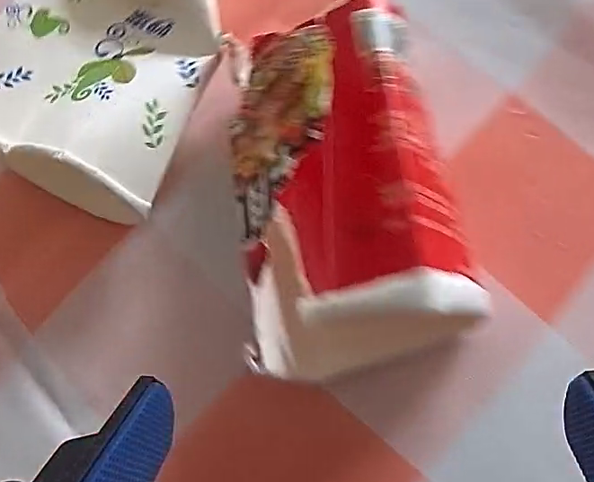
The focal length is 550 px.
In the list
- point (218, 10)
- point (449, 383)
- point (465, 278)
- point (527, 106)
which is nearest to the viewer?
point (465, 278)

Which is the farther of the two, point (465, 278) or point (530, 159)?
point (530, 159)

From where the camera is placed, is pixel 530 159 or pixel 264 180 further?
pixel 530 159

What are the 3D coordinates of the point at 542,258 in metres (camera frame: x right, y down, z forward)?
(0.073, 0.005, 0.153)

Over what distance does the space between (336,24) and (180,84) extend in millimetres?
48

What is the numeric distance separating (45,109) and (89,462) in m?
0.11

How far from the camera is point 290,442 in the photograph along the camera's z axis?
14.7 cm

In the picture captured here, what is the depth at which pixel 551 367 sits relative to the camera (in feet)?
0.47

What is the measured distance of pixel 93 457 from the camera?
0.09m

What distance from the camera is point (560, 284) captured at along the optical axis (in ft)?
0.49

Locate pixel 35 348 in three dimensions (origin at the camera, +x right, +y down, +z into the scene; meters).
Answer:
(-0.085, 0.034, 0.162)

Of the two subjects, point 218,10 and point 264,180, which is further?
point 218,10

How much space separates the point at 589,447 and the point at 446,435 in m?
0.05

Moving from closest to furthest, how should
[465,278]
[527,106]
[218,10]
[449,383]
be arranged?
[465,278] → [449,383] → [527,106] → [218,10]

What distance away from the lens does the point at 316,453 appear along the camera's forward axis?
0.476 ft

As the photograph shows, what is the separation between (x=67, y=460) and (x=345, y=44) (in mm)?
116

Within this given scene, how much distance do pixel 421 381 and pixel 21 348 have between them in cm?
12.5

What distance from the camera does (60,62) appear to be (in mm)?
159

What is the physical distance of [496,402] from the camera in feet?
0.47

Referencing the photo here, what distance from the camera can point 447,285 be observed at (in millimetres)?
115

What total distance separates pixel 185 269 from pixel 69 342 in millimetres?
45

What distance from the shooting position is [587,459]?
0.09 meters

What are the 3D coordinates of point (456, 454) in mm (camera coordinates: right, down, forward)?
(43, 59, 140)
